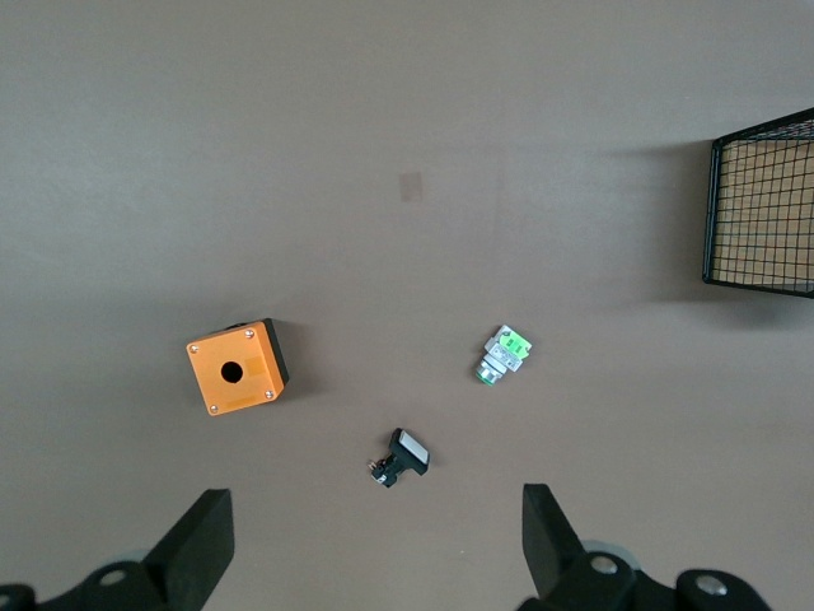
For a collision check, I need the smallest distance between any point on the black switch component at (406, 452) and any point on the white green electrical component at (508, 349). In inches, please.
4.0

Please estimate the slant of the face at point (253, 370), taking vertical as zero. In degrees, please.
88

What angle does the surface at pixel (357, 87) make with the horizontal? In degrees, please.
0

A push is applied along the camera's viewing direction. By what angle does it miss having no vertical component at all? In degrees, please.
82

